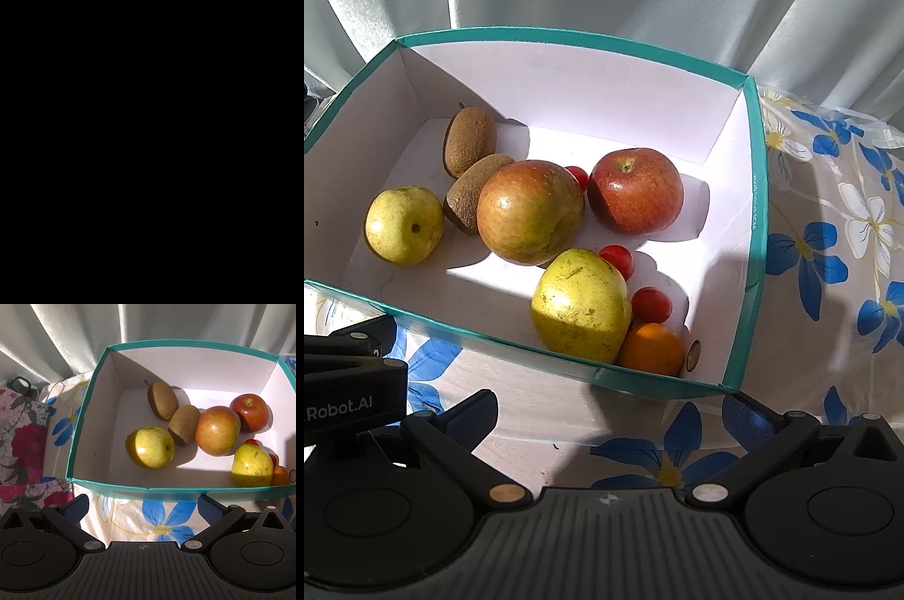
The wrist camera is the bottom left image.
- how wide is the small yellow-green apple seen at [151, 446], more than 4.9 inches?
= nope
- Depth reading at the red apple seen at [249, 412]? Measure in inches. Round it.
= 8
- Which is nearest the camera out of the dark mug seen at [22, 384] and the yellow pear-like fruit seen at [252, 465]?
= yellow pear-like fruit
